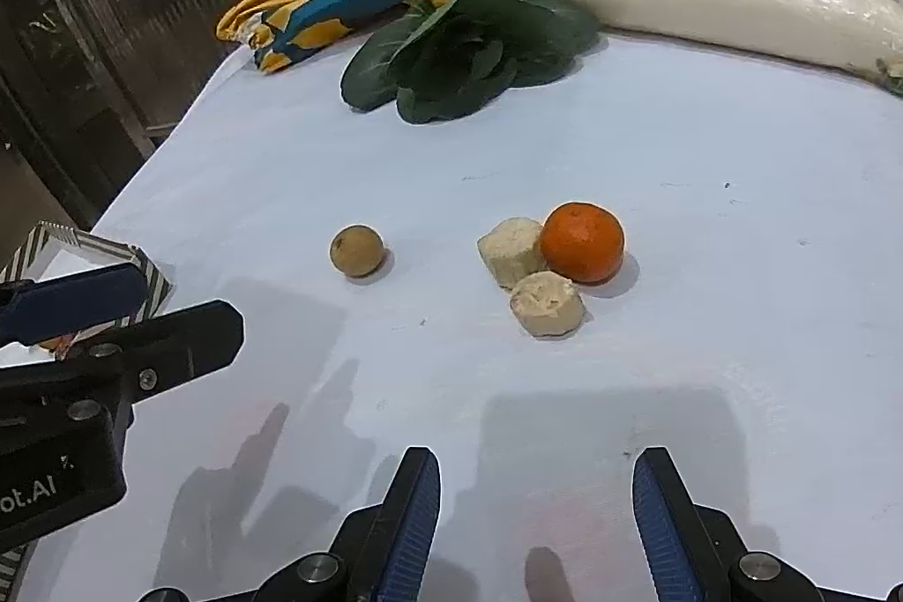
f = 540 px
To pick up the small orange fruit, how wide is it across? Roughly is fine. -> 3 cm
